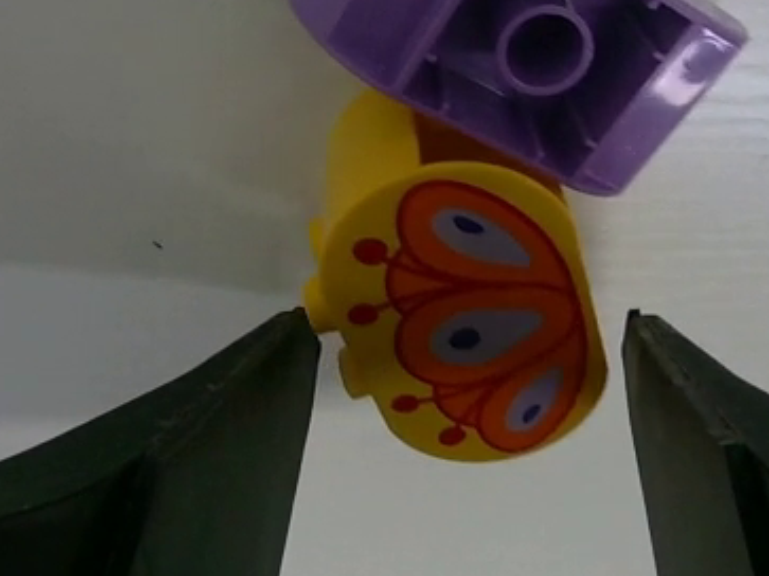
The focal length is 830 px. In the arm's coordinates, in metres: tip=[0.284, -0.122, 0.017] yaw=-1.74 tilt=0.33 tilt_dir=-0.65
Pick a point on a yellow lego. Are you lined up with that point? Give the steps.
Yellow lego: pixel (465, 318)
Going straight down, the gripper lands at: (466, 326)
Gap right in the image ~ -0.002 m
Gap up in the image ~ 0.015 m
Image right, in the arm's axes = (cos(yaw), sin(yaw)) = (cos(-1.74), sin(-1.74)) = (-0.168, -0.986)
Image up, in the arm's axes = (-sin(yaw), cos(yaw)) = (0.986, -0.168)
Move = gap right * image right + gap up * image up = -0.002 * (-0.168, -0.986) + 0.015 * (0.986, -0.168) = (0.015, -0.001) m
New position = tip + move = (0.284, -0.122) + (0.015, -0.001) = (0.299, -0.123) m
Length of the move = sqrt(0.015**2 + (-0.001)**2) = 0.015 m
Lined up (within 0.02 m)? 0.015 < 0.02, so yes
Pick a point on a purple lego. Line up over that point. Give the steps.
Purple lego: pixel (517, 32)
Going straight down, the gripper lands at: (466, 326)
Gap right in the image ~ 0.008 m
Gap up in the image ~ 0.058 m
Image right, in the arm's axes = (cos(yaw), sin(yaw)) = (cos(-1.74), sin(-1.74)) = (-0.168, -0.986)
Image up, in the arm's axes = (-sin(yaw), cos(yaw)) = (0.986, -0.168)
Move = gap right * image right + gap up * image up = 0.008 * (-0.168, -0.986) + 0.058 * (0.986, -0.168) = (0.056, -0.018) m
New position = tip + move = (0.284, -0.122) + (0.056, -0.018) = (0.340, -0.140) m
Length of the move = sqrt(0.056**2 + (-0.018)**2) = 0.059 m
Lined up to begin with (within 0.02 m)? 0.059 >= 0.02, so no
